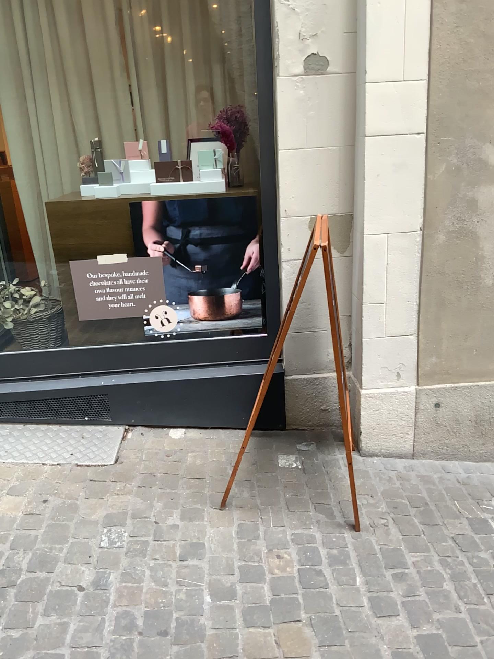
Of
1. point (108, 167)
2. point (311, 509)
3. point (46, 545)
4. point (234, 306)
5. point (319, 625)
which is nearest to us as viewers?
point (319, 625)

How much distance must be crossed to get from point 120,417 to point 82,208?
1048 mm

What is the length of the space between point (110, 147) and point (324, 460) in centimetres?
205

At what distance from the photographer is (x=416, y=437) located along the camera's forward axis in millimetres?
2691

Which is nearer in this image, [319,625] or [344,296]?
[319,625]

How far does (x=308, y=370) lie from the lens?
9.04ft

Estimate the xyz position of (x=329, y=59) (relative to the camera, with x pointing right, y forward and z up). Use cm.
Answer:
(35, 231, 111)

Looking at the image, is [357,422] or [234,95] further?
[234,95]

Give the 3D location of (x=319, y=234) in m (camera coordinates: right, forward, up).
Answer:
(0.27, 2.03, 0.33)

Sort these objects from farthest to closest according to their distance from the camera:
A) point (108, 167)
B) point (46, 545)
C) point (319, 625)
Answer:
point (108, 167) > point (46, 545) > point (319, 625)

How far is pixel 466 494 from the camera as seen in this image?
96.6 inches

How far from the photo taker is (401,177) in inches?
91.3

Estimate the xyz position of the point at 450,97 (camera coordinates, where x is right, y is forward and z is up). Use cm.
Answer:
(84, 225, 92)

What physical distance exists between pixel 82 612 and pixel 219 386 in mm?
1256

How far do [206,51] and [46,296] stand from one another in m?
1.63

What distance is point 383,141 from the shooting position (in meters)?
2.27

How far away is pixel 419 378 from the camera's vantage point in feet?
8.54

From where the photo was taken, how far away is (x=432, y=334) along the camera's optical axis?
8.33 ft

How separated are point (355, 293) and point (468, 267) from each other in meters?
0.50

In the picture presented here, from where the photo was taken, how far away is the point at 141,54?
9.41 feet

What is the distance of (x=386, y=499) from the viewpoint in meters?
2.39

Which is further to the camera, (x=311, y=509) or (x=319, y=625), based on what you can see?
(x=311, y=509)

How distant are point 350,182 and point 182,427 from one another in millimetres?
1455
